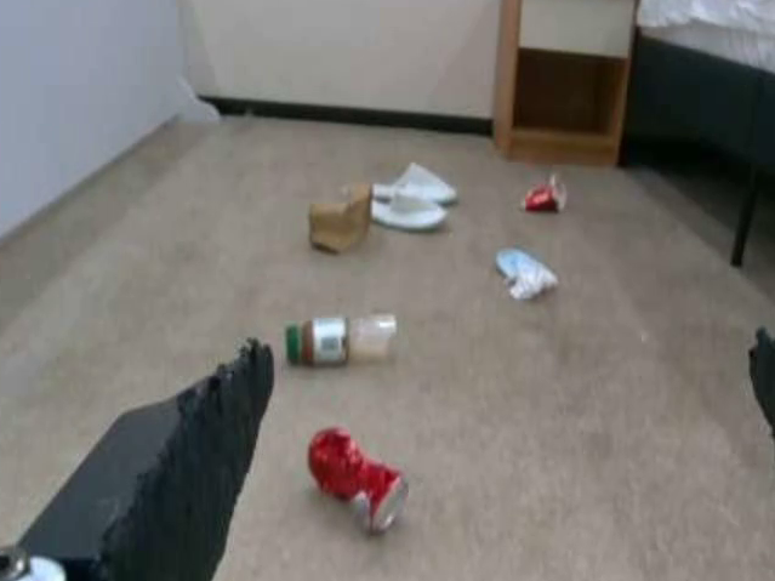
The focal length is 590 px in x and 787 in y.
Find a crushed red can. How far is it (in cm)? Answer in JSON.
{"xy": [364, 483], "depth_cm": 63.7}
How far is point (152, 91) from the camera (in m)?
1.785
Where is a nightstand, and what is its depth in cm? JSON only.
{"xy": [565, 28], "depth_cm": 186.8}
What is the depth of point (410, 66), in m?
2.155
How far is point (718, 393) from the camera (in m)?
0.935
